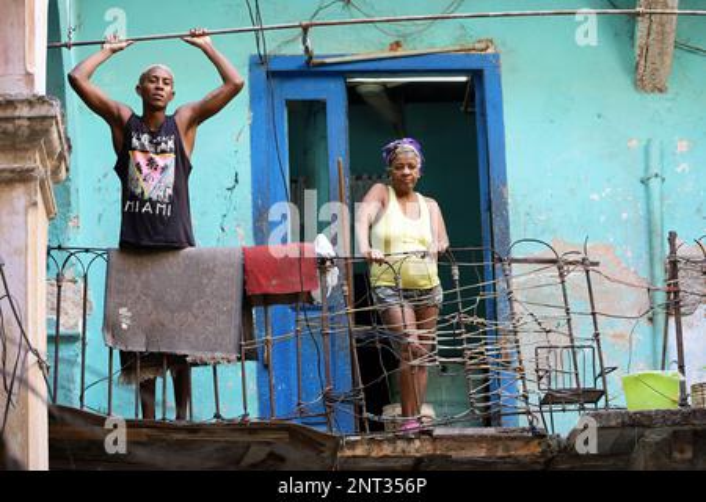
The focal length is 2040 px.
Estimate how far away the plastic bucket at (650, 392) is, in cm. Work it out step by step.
Edge pixels: (622, 387), (680, 387)
Actual span ≈ 34.1 cm
Apparent span = 680 - 622 = 58 px
Distance from the camera = focal length * actual span / apparent span = 2040 * 34.1 / 58 = 1199.4 cm
